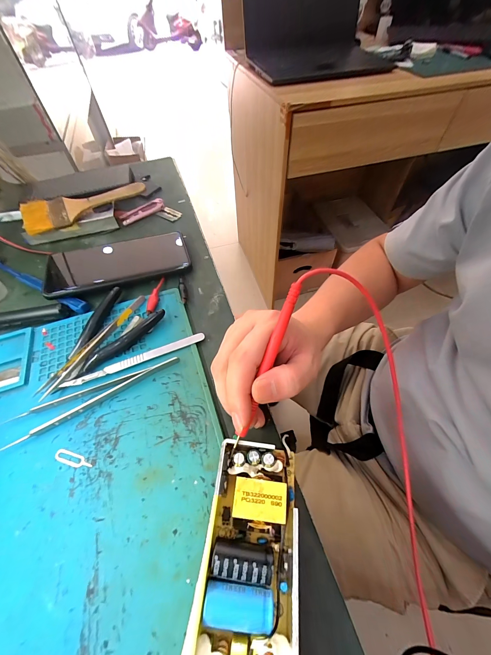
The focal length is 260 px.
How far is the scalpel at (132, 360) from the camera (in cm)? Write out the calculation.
Edge pixels: (63, 386), (204, 335)
Physical size ≈ 14.6 cm
Size in pixels = √((204 − 63)² + (386 − 335)²) = 150 px
Depth = focal length × physical size ÷ size in pixels = 260 × 14.6 ÷ 150 = 25.3 cm
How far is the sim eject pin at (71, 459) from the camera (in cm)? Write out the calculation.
Edge pixels: (55, 453), (92, 467)
Physical size ≈ 3.1 cm
Size in pixels = √((92 − 55)² + (467 − 453)²) = 40 px
Depth = focal length × physical size ÷ size in pixels = 260 × 3.1 ÷ 40 = 20.1 cm
